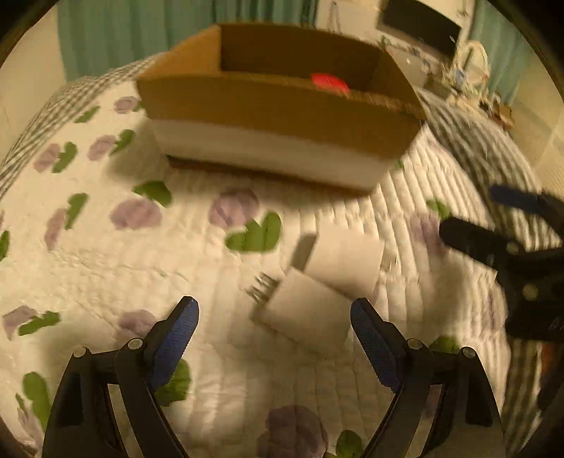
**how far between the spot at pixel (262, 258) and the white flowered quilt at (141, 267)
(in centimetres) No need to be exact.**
9 cm.

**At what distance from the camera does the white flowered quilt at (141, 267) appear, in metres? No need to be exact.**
0.13 m.

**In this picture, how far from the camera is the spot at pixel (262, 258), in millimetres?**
156 mm.

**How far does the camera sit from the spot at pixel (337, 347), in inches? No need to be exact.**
5 in.

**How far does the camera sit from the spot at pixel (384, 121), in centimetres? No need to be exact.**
11 cm.

